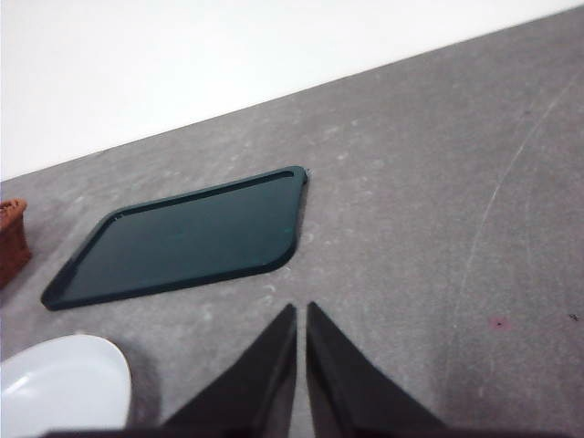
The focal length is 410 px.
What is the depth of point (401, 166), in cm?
40.3
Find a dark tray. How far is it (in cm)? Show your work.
Pixel: (183, 239)
Edges: (55, 275), (303, 213)
Span in pixels = sqrt((303 - 55)**2 + (275 - 213)**2) = 256 px
Physical span ~ 27.2 cm
Depth = focal length * physical span / span in pixels = 410 * 27.2 / 256 = 43.6 cm
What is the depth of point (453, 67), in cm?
56.5
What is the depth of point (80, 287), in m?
0.408
